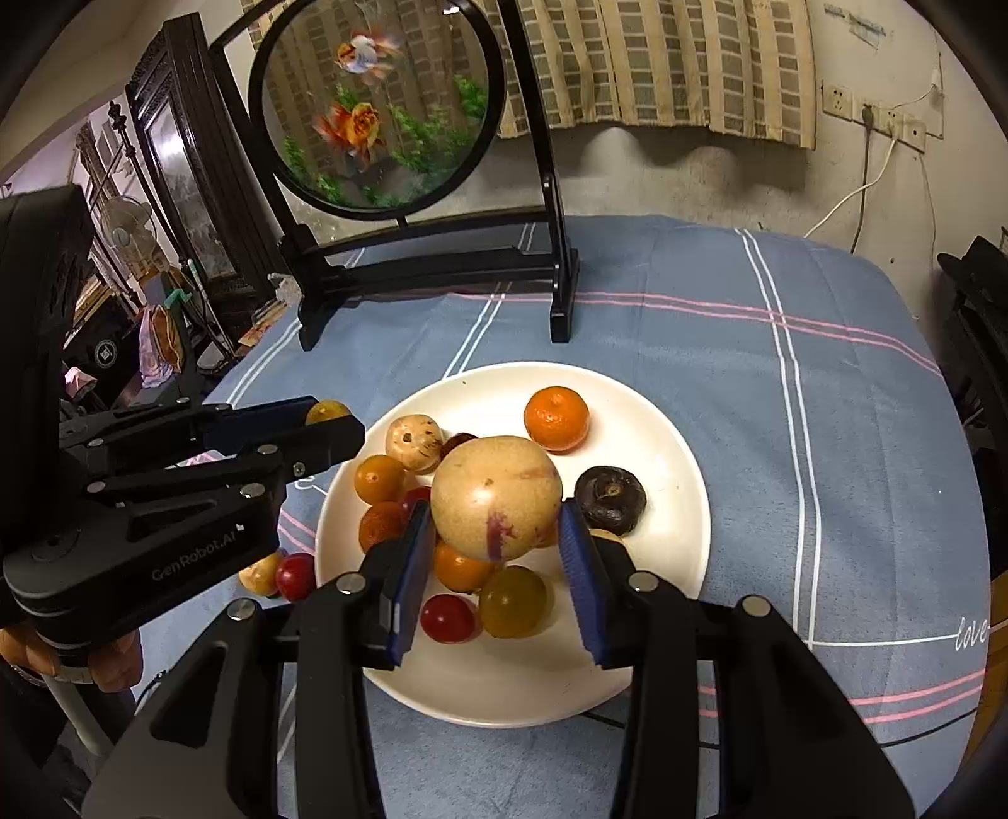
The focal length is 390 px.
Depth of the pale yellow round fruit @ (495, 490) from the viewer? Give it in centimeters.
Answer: approximately 10.2 centimeters
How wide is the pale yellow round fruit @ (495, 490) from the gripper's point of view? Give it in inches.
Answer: approximately 1.5 inches
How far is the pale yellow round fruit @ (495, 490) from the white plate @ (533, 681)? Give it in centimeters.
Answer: approximately 14.7 centimeters
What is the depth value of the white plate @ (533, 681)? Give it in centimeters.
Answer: approximately 17.5 centimeters
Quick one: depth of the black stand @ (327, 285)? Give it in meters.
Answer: approximately 0.483 meters
